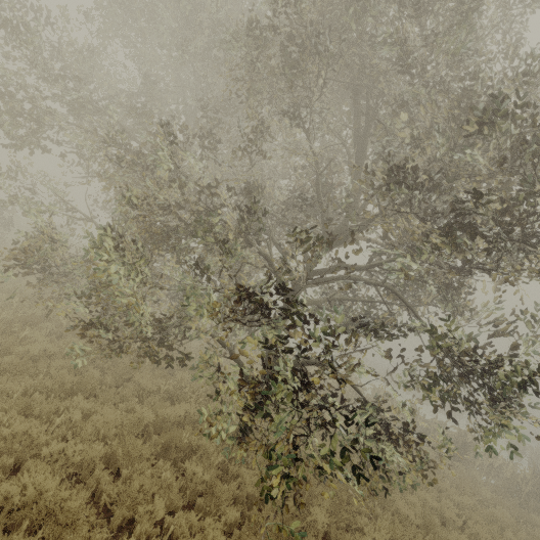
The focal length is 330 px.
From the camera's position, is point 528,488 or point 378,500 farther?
point 528,488

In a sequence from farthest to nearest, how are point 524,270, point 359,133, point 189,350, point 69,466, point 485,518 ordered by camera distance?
point 189,350, point 485,518, point 359,133, point 69,466, point 524,270

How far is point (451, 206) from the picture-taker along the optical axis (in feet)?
16.5

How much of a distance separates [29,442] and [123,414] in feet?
6.28

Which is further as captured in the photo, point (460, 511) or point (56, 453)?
point (460, 511)

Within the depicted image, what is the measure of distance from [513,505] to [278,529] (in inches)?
544

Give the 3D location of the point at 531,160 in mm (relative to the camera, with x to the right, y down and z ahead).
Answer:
(3363, -1412, 4044)

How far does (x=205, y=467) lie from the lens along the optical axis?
650 centimetres

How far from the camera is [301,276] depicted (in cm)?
586

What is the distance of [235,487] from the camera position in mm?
6186

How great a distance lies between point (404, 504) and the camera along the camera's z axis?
8.96 metres

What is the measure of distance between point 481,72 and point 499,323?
187 inches

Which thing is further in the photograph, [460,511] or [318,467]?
[460,511]

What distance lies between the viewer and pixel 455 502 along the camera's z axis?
10326 mm

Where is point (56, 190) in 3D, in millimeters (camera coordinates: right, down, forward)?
(-8165, -3062, 12896)

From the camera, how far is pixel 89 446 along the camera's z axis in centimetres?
570

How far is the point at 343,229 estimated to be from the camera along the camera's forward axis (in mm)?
8227

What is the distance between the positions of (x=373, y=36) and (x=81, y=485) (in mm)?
9213

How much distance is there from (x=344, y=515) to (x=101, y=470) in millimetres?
4934

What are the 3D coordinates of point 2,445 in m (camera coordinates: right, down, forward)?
(-3.92, 2.58, 5.03)

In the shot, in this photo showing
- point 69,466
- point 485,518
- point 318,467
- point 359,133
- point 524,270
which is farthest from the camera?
point 485,518

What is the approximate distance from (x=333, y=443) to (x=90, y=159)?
1169 centimetres

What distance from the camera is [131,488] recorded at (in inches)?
200
